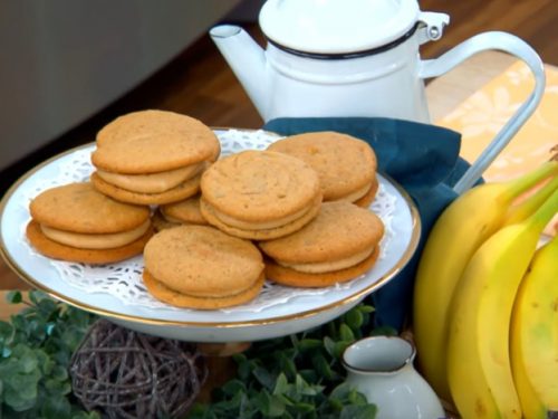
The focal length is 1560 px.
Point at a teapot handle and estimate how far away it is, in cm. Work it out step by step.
Pixel: (519, 114)
Opposite edges: (470, 187), (493, 31)
Size in pixels = sqrt((493 - 470)^2 + (187 - 31)^2) = 158 px
Physical size: about 10.8 cm
Depth = focal length * physical size / size in pixels = 1560 * 10.8 / 158 = 106.6 cm
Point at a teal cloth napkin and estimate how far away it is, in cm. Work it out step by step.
Pixel: (407, 169)
Opposite edges: (385, 120), (405, 325)
Size in pixels = sqrt((405 - 385)^2 + (325 - 120)^2) = 206 px
Physical size: about 14.3 cm
Depth = focal length * physical size / size in pixels = 1560 * 14.3 / 206 = 108.3 cm
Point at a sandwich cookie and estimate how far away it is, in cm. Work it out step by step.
Pixel: (153, 156)
Opposite edges: (95, 167), (219, 145)
Size in pixels = sqrt((219 - 95)^2 + (167 - 145)^2) = 126 px
Physical size: about 7.6 cm
Depth = focal length * physical size / size in pixels = 1560 * 7.6 / 126 = 94.1 cm
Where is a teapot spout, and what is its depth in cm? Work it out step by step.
Pixel: (243, 60)
Opposite edges: (224, 25), (265, 112)
Size in pixels = sqrt((265 - 224)^2 + (112 - 25)^2) = 96 px
Physical size: about 7.0 cm
Depth = focal length * physical size / size in pixels = 1560 * 7.0 / 96 = 113.8 cm
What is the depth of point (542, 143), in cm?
146.3
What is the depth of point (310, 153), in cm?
99.3
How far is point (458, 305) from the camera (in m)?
0.996
